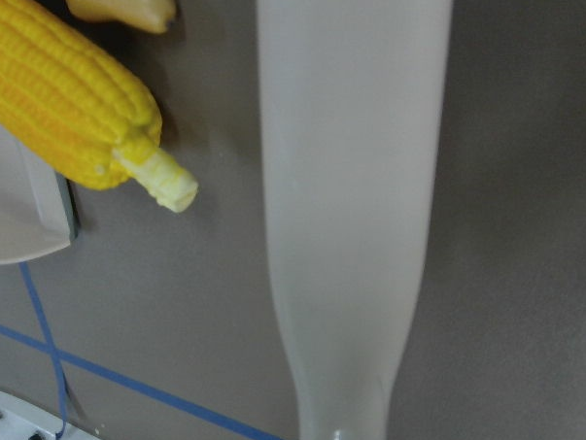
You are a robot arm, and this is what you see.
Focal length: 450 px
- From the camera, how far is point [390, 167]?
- Close to 10.3 cm.
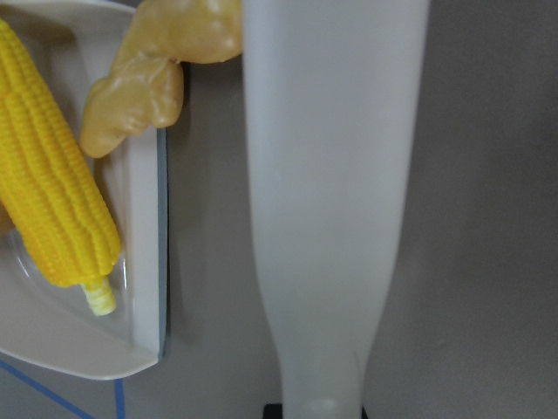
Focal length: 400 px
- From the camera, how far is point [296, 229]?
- Close to 16.8 cm.
